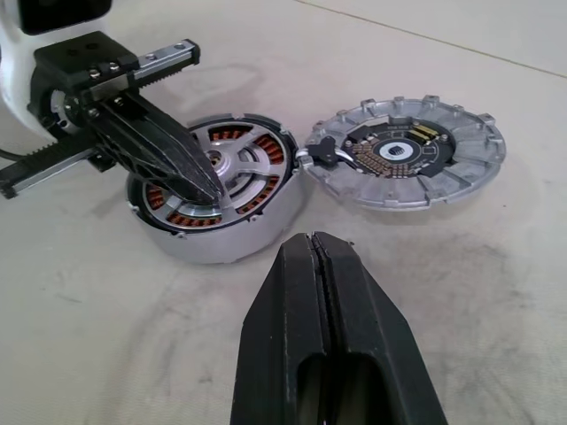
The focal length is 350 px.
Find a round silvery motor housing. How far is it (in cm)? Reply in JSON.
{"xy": [251, 150], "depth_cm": 18.1}
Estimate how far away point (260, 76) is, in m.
0.274
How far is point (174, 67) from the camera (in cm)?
18.9
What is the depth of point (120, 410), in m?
0.132
